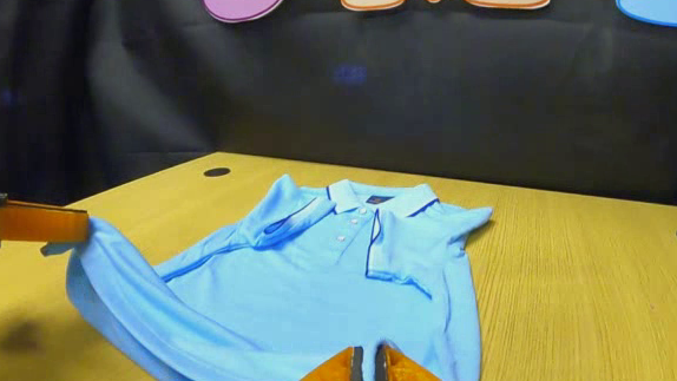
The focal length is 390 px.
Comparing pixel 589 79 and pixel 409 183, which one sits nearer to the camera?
pixel 589 79

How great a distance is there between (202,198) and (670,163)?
2.769ft

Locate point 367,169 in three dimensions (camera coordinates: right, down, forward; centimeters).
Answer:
(5.8, -4.9, 76.6)

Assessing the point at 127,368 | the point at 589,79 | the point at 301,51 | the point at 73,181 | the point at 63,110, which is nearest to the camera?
the point at 127,368

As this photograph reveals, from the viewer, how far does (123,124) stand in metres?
0.918

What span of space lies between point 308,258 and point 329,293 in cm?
7.2

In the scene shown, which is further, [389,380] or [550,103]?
[550,103]

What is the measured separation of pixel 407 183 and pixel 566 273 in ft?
1.214

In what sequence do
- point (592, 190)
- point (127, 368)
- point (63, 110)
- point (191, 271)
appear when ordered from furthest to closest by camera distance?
point (63, 110) > point (592, 190) > point (191, 271) > point (127, 368)

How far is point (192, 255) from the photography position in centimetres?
42.1

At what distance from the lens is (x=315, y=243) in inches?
17.87

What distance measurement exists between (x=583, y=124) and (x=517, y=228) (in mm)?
269

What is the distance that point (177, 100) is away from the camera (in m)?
0.884

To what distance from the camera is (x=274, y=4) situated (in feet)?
2.187

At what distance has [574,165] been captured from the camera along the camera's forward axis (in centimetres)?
58.2

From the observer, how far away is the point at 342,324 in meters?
0.316

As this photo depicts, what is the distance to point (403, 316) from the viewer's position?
0.320 metres

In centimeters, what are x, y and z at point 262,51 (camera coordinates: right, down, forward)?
(-16.3, -32.7, 73.1)

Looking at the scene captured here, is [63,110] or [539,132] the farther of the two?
[63,110]

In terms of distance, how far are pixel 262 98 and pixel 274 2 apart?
235 mm

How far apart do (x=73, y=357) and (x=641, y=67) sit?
87.3 centimetres

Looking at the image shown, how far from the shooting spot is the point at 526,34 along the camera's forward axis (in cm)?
52.9

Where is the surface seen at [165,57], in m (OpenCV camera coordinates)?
(-0.445, -0.380, 0.836)
